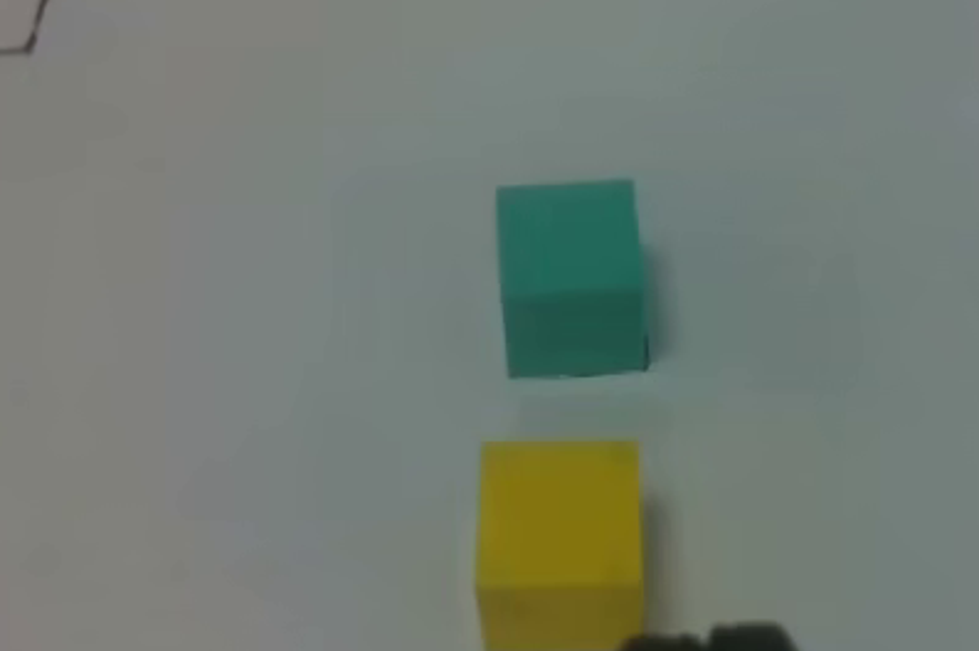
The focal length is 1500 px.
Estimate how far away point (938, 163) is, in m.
0.500
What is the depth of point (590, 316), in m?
0.421
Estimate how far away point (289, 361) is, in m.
0.442
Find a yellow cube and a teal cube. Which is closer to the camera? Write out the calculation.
Yellow cube: at (558, 558), depth ~ 36.0 cm
Teal cube: at (575, 316), depth ~ 42.0 cm
Compare the depths: 36.0 < 42.0
Closer: yellow cube
